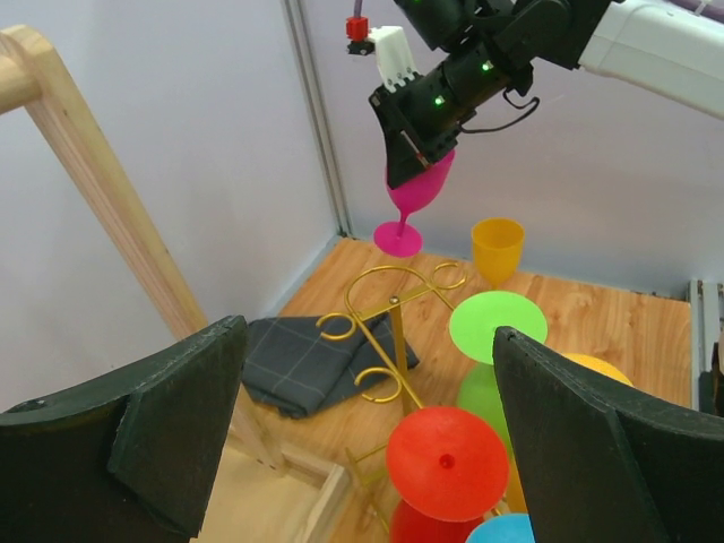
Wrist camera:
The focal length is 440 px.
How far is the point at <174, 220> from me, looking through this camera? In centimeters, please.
67.9 cm
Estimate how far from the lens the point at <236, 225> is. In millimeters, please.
797 mm
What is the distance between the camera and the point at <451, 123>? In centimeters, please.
45.3 cm
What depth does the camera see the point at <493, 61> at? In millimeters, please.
384 mm
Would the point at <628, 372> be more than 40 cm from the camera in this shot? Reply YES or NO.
YES
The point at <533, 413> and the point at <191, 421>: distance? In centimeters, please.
8.5 cm
